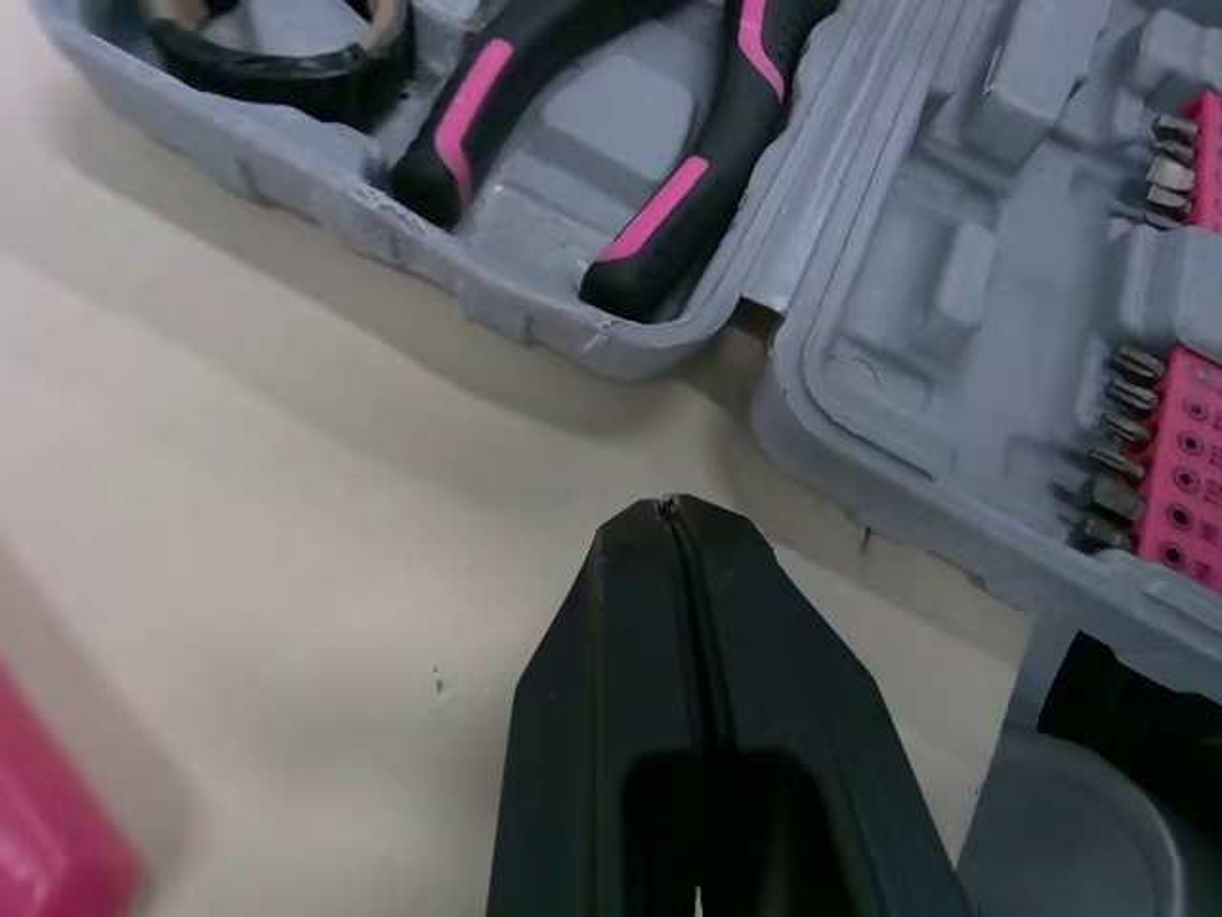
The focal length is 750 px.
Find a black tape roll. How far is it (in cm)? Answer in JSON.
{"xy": [350, 85], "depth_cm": 12.0}
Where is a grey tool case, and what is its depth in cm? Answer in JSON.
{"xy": [948, 258], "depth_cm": 13.5}
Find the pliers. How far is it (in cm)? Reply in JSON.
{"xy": [537, 37], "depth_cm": 13.0}
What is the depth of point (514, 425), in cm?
11.9
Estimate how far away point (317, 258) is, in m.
0.125
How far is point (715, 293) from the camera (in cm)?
11.7
